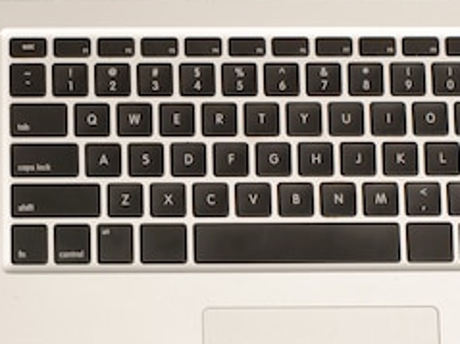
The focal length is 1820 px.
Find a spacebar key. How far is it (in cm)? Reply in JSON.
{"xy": [297, 243], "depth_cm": 81.3}
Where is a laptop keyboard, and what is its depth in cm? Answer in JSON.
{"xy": [314, 152], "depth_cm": 81.6}
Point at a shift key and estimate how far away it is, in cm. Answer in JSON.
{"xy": [56, 200], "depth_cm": 81.1}
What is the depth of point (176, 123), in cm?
81.7
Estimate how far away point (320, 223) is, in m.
0.814
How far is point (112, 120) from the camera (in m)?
0.817
